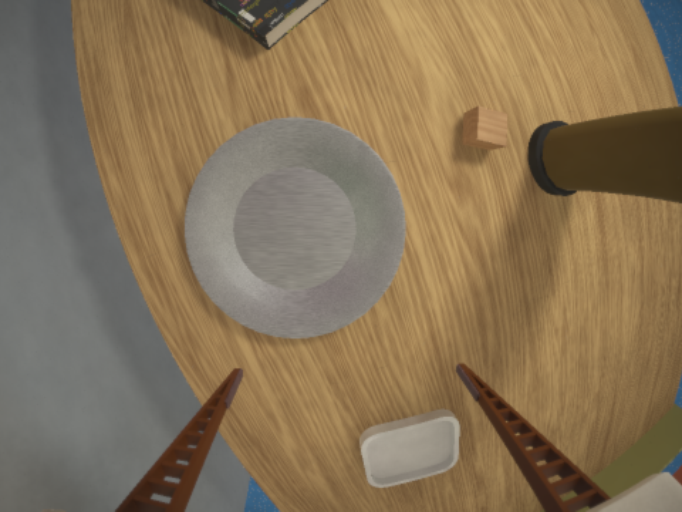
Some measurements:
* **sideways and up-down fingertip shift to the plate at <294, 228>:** left by 4.4 cm, up by 5.0 cm
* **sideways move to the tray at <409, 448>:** right by 9.5 cm
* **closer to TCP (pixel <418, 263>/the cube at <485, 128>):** pixel <418, 263>
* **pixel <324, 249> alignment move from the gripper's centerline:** left by 1.5 cm, up by 2.9 cm
